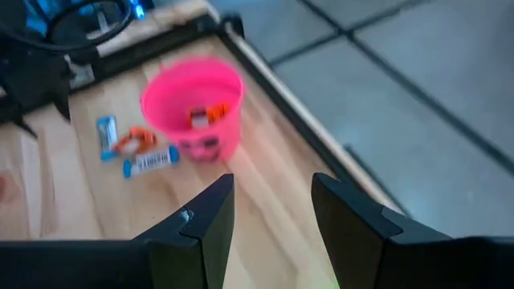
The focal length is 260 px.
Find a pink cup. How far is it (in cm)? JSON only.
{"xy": [201, 83], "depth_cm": 44.2}
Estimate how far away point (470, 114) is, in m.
1.438
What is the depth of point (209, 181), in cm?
42.3
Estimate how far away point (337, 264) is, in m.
0.085
